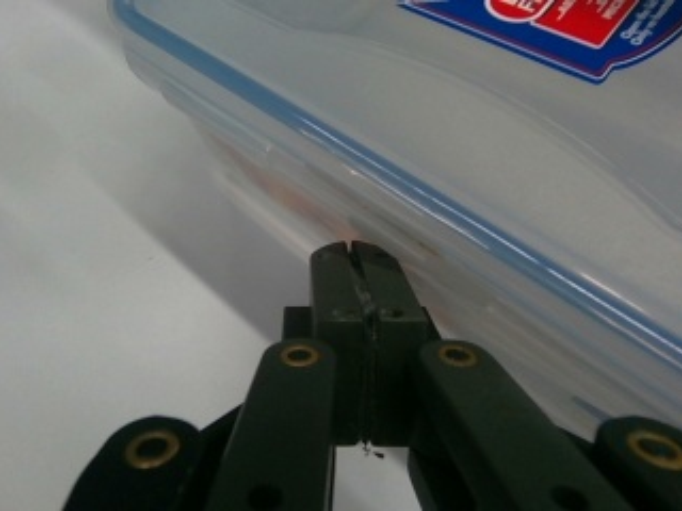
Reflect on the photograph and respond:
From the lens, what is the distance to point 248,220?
6.65 inches

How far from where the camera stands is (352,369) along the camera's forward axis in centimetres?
7.9

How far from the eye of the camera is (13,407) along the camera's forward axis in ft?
0.441

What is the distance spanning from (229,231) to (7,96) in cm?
13.7

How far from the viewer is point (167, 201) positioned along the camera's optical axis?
0.571 ft

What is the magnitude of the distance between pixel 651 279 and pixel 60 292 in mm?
190

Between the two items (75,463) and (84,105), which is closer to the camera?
(75,463)

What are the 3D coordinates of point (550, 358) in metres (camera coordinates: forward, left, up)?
(0.094, -0.041, -0.020)

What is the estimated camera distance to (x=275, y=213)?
0.556ft

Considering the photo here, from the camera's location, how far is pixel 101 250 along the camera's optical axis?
0.163 metres

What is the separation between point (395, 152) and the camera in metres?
0.180

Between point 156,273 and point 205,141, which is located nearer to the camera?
point 156,273

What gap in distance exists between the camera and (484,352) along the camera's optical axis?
7.4cm

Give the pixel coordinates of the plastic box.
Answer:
(542, 160)

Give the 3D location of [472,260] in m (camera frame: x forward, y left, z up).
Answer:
(0.089, -0.025, -0.001)

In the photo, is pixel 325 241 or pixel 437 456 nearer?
pixel 437 456

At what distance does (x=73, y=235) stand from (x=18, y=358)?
1.88 inches

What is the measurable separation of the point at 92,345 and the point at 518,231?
5.74 inches
